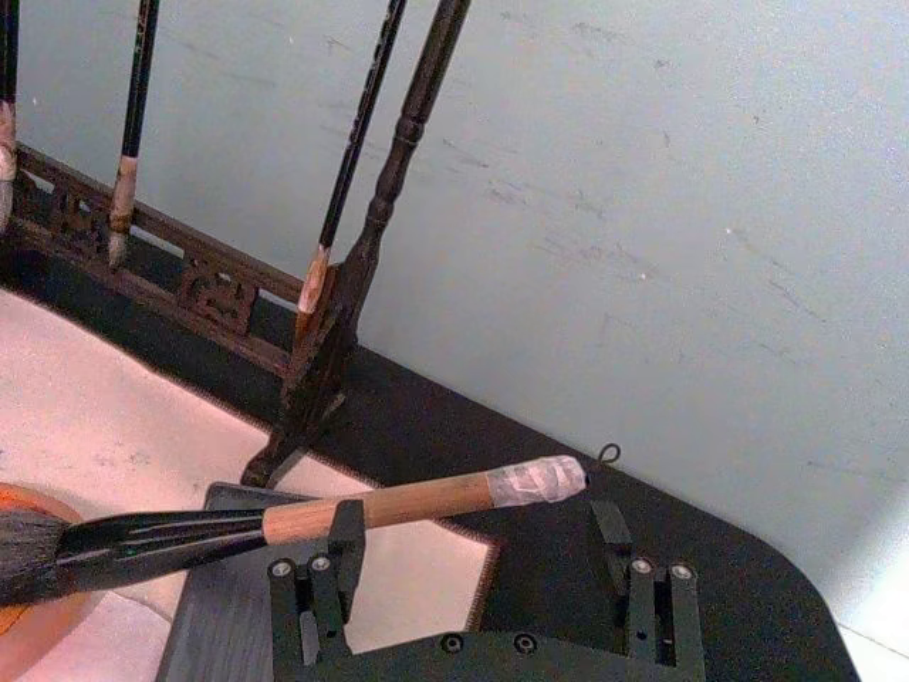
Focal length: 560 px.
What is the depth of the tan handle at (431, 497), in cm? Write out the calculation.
Actual span ≈ 11.3 cm
Edge pixels: (263, 524), (582, 474)
Apparent span = √((582 − 263)² + (524 − 474)²) = 323 px
Distance = focal length × actual span ÷ apparent span = 560 × 11.3 ÷ 323 = 19.6 cm
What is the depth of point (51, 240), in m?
0.34
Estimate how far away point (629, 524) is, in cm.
40.2
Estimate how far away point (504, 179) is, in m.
0.41
